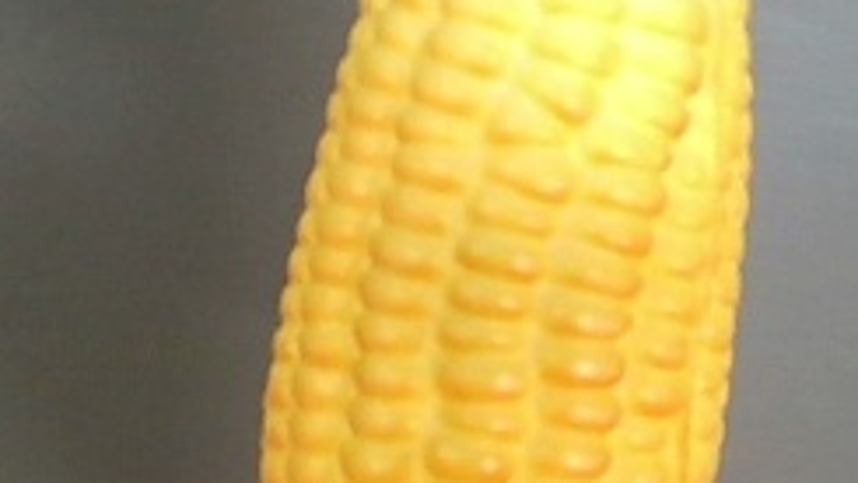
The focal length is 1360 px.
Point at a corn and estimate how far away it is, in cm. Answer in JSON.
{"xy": [506, 334], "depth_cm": 11.6}
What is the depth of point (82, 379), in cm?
26.6
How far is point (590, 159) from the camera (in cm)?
11.6
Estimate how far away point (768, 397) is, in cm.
27.8
